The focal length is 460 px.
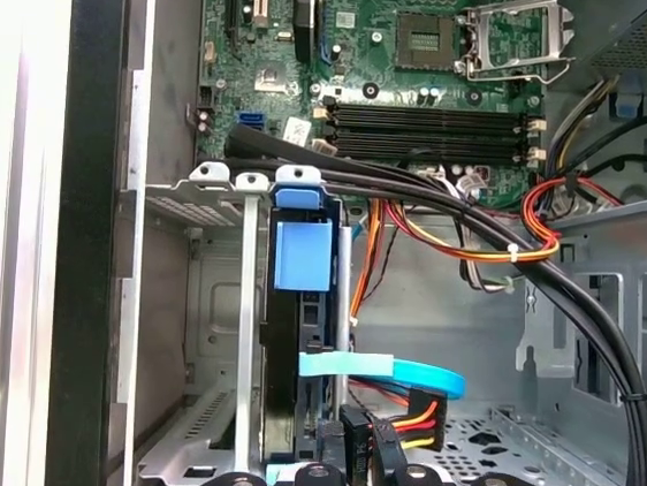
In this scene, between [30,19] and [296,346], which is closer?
[296,346]

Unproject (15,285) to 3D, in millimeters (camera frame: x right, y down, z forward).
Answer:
(-222, 30, 328)

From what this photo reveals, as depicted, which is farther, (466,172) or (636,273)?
(466,172)

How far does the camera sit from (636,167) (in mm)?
338

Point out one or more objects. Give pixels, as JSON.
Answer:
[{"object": "light-blue flat cable", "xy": [383, 370]}]

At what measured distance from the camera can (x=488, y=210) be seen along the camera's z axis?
1.039 feet

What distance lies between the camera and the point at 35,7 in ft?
1.129

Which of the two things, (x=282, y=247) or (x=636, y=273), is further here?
(x=636, y=273)

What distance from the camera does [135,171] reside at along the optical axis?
167mm

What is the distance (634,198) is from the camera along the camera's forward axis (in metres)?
0.336

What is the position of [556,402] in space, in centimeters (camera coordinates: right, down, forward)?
(15.4, 10.6, 29.3)

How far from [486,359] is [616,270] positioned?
12.4 centimetres

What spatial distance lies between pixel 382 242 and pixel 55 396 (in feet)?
0.773

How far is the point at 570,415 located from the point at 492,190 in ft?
0.514

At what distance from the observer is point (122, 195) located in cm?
16.4

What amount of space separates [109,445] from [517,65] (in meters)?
0.327

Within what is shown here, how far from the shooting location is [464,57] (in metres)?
0.327

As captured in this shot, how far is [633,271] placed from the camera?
0.741 feet
